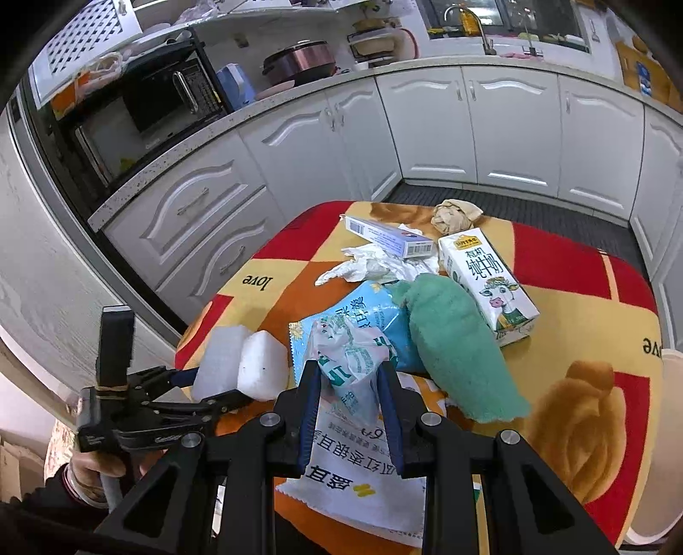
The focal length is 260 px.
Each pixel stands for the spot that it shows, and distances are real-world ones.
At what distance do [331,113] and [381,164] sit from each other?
1.473 feet

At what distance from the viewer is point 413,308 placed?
0.18 m

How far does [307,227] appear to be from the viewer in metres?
0.43

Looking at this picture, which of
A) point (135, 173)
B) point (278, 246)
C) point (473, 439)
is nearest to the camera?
point (473, 439)

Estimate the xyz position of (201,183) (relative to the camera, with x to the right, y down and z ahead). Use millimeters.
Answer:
(-375, -315, 570)

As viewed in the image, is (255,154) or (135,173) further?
(255,154)

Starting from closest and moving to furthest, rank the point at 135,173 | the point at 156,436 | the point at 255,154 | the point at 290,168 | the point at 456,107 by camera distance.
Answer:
the point at 156,436
the point at 135,173
the point at 255,154
the point at 290,168
the point at 456,107

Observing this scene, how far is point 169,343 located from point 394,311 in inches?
19.09

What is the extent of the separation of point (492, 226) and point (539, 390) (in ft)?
0.70

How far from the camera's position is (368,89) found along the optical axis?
974 millimetres

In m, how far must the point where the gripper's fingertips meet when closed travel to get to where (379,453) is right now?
0.05

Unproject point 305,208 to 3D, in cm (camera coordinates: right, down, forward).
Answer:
(-14.1, -33.9, 90.1)

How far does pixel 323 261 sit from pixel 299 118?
721 millimetres

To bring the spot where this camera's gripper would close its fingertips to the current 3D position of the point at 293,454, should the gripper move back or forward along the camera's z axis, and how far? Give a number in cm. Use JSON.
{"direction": "back", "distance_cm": 6.2}

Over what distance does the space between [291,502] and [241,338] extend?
0.510 ft

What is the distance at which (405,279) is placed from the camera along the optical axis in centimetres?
22.5

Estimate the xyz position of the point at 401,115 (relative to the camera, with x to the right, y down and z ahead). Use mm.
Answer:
(301, -982, 1097)

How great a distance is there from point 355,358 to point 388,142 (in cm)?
143.6

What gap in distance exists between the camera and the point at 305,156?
830 millimetres

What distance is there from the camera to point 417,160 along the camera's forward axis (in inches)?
50.95

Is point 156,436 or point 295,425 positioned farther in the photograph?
point 156,436

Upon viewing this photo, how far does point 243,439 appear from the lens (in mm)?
67

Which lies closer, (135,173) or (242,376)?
(242,376)

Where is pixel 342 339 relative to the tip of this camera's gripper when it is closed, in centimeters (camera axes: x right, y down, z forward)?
(-0.2, -1.8, 0.5)

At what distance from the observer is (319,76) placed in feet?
2.78

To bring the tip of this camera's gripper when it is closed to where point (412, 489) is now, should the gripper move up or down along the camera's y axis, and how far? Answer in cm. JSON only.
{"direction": "down", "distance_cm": 6.0}

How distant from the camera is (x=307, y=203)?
903mm
